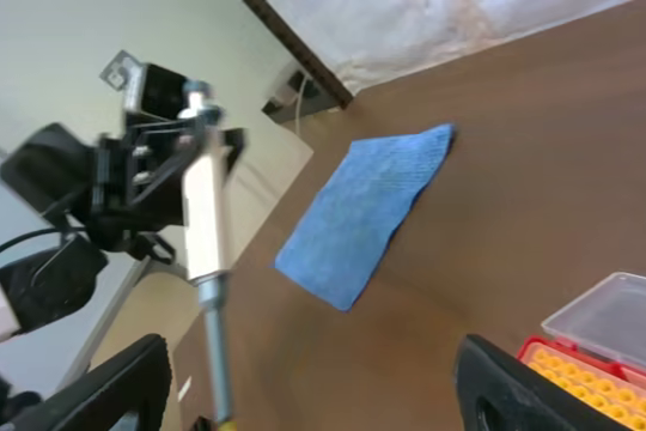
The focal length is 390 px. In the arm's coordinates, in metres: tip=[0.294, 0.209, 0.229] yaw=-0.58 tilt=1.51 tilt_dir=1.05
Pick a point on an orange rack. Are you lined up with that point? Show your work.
Orange rack: pixel (604, 392)
Going straight down, the gripper lands: below the picture
Gap right in the picture ~ 0.028 m
Gap up in the picture ~ 0.054 m
Picture right, in the arm's axes = (cos(yaw), sin(yaw)) = (cos(-0.58), sin(-0.58)) = (0.836, -0.548)
Picture up, in the arm's axes = (-sin(yaw), cos(yaw)) = (0.548, 0.836)
Move = gap right * picture right + gap up * picture up = 0.028 * (0.836, -0.548) + 0.054 * (0.548, 0.836) = (0.053, 0.030) m
New position = tip + move = (0.294, 0.209) + (0.053, 0.030) = (0.347, 0.239) m
Length of the move = sqrt(0.053**2 + 0.030**2) = 0.061 m
Lined up (within 0.02 m)? 0.061 >= 0.02, so no
